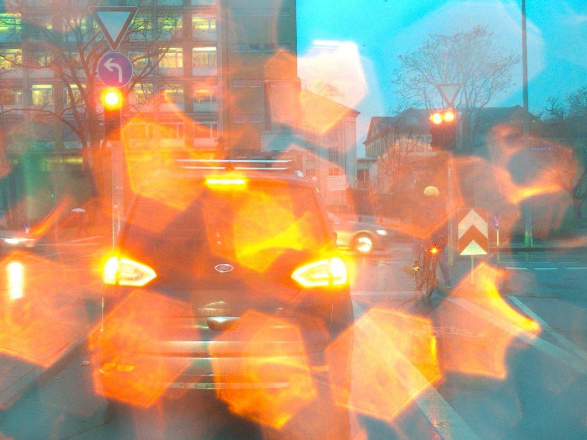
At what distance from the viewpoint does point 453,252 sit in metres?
12.5

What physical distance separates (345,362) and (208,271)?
3.42 ft

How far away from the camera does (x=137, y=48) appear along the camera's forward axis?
40.8 feet

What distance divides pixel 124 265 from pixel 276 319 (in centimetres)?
106

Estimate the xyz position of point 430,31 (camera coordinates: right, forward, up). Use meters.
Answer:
(2.87, 15.39, 3.78)

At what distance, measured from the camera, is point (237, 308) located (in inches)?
185

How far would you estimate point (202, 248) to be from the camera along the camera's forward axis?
4727 millimetres

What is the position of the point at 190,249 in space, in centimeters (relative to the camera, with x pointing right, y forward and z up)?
(-67, 477, -18)

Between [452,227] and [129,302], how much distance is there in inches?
345

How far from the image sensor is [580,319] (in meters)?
12.0

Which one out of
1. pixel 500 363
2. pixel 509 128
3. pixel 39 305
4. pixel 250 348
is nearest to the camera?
pixel 250 348

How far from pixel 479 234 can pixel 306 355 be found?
8.41 meters

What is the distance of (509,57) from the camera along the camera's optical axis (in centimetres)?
1513

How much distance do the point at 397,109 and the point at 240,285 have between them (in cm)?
856

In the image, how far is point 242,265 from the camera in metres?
4.73

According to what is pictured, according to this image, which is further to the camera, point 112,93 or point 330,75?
point 330,75

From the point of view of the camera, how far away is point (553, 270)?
12.2 m

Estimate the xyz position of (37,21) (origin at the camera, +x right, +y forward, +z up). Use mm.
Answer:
(-4236, 11961, 3121)

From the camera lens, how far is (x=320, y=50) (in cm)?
1586

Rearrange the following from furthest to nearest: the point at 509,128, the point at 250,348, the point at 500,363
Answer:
the point at 509,128
the point at 500,363
the point at 250,348

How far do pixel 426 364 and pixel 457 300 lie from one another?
1147 millimetres

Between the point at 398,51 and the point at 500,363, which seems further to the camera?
the point at 398,51

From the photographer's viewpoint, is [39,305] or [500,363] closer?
[39,305]
